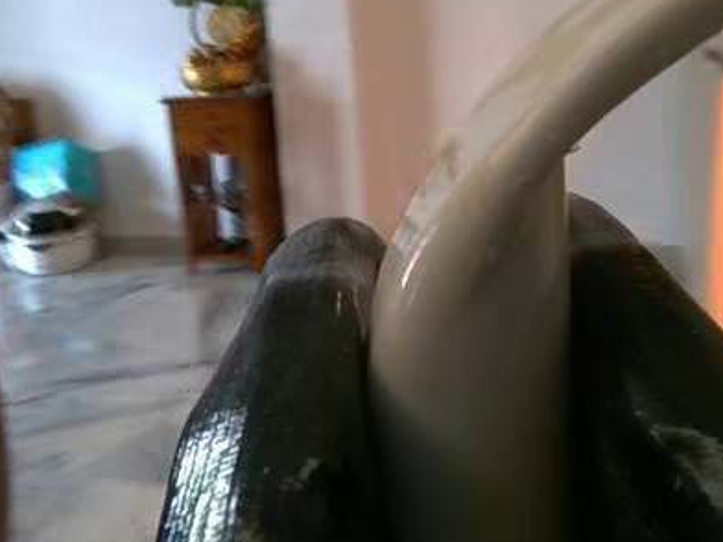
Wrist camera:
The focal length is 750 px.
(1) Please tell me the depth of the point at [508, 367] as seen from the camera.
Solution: ~63 millimeters.
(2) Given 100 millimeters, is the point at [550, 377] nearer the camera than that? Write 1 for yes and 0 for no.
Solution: 1
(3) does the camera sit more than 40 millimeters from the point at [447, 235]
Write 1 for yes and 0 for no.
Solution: 1
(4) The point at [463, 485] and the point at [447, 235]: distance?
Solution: ~22 millimeters.
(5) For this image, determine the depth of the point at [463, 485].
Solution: ~66 millimeters.
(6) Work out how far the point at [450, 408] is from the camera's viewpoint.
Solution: ~64 millimeters.
